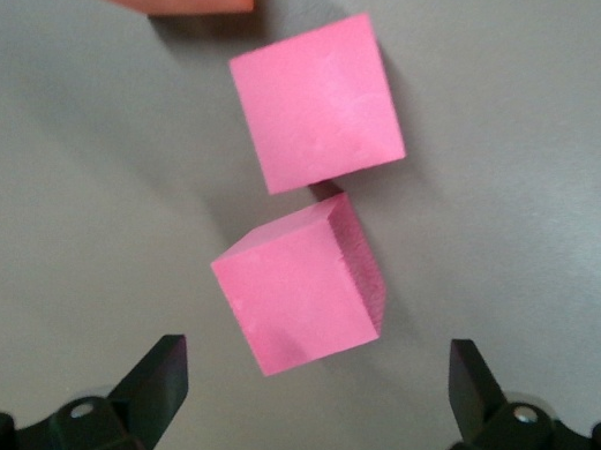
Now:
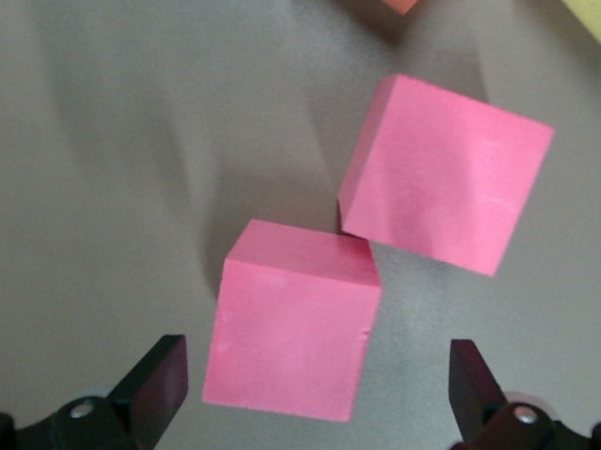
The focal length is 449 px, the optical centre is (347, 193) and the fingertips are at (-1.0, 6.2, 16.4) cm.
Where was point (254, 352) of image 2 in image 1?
[273, 320]
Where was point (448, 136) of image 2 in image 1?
[293, 76]
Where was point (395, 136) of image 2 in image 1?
[257, 103]
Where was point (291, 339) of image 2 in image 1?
[291, 296]
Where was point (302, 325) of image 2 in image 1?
[292, 281]
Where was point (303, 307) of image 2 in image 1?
[283, 267]
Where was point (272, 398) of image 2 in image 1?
[310, 348]
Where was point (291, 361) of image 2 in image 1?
[303, 313]
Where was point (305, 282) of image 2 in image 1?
[270, 248]
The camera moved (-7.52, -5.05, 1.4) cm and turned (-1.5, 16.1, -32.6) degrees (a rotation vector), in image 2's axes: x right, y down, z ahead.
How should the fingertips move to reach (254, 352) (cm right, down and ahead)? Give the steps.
Same point in image 1: (273, 320)
Lens distortion: small
Without the rotation = (273, 320) rotated by (1.5, -16.1, 32.6) degrees = (79, 218)
Disparity in x = 79 − 254 = -175 px
Pixels from centre = 79 − 347 = -268 px
Depth = (focal length × move right − pixels from centre × move ahead) ÷ disparity = (449 × (-7.52) − (-268) × 1.4) ÷ (-175) = (-3376.48 − (-375.2)) ÷ (-175) = -3001.28 ÷ (-175) = 17.2 cm
Right of the camera = (x − centre x) × depth ÷ focal length = (254 − 347) × 17.2 ÷ 449 = -3.6 cm
Down from the camera = (y − centre y) × depth ÷ focal length = (352 − 193) × 17.2 ÷ 449 = 6.1 cm
Offset = (right, down, depth) − fingertips = (-3.6, 6.1, 17.2) − (-1.0, 6.2, 16.4) = (-2.6, -0.1, 0.8) cm
Would the fingertips close on that exact spot? maybe
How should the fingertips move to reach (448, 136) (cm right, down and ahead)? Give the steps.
Same point in image 1: (293, 76)
Lens distortion: small
Without the rotation = (293, 76) rotated by (1.5, -16.1, 32.6) degrees = (246, 10)
Disparity in x = 246 − 448 = -202 px
Pixels from centre = 246 − 347 = -101 px
Depth = (focal length × move right − pixels from centre × move ahead) ÷ disparity = (449 × (-7.52) − (-101) × 1.4) ÷ (-202) = (-3376.48 − (-141.4)) ÷ (-202) = -3235.08 ÷ (-202) = 16.0 cm
Right of the camera = (x − centre x) × depth ÷ focal length = (448 − 347) × 16.0 ÷ 449 = 3.6 cm
Down from the camera = (y − centre y) × depth ÷ focal length = (136 − 193) × 16.0 ÷ 449 = -2.0 cm
Offset = (right, down, depth) − fingertips = (3.6, -2.0, 16.0) − (-1.0, 6.2, 16.4) = (4.6, -8.2, -0.4) cm
Would the fingertips close on that exact spot? no
